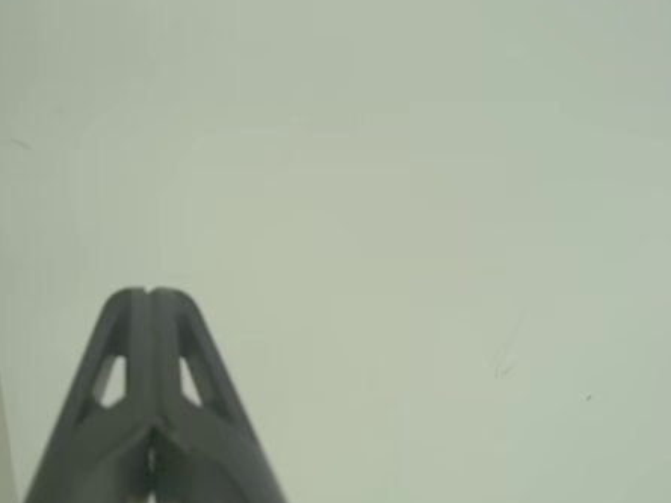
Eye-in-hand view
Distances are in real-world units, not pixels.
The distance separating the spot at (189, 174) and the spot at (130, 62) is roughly 9.3cm.
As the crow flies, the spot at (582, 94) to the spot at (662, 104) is 5.8cm.
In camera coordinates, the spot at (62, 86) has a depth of 49.8cm.
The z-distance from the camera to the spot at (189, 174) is 54.4cm.
